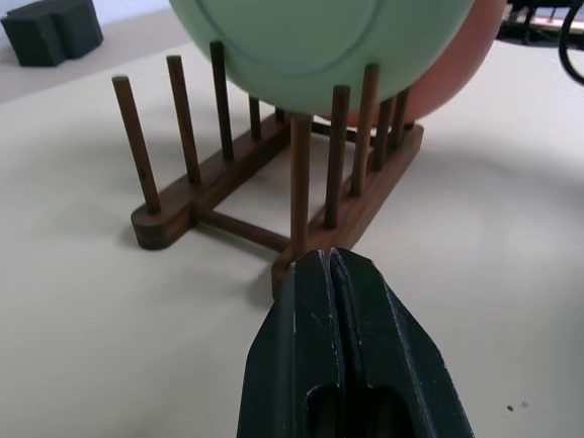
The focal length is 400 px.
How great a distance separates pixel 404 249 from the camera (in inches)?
9.29

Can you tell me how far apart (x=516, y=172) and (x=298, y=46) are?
195 millimetres

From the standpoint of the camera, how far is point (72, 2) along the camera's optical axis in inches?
20.92

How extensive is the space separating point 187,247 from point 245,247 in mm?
34

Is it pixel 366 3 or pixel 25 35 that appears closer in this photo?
pixel 366 3

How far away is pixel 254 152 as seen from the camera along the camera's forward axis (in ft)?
0.979

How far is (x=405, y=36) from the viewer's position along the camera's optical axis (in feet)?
0.647

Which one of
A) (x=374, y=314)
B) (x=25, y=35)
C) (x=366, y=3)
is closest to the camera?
(x=374, y=314)

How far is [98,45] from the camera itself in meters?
0.571

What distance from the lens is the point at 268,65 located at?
0.794 ft

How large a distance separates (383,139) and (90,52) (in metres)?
0.474

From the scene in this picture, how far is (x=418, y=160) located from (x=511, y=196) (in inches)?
2.88

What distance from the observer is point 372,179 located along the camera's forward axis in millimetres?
264

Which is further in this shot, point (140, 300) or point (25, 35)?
point (25, 35)

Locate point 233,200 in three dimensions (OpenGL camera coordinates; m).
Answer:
(-0.040, 0.012, -0.275)

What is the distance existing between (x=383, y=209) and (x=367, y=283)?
0.195m

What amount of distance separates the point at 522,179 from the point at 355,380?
0.292m

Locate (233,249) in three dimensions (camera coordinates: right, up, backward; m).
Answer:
(-0.034, -0.018, -0.236)

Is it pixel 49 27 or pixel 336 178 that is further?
pixel 49 27

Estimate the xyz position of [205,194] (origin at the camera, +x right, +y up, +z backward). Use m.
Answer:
(-0.054, 0.015, -0.256)

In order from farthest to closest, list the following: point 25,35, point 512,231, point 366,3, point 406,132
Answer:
point 25,35 > point 406,132 > point 512,231 > point 366,3

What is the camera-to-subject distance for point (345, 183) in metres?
0.260

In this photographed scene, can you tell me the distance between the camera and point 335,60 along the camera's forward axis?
220 millimetres
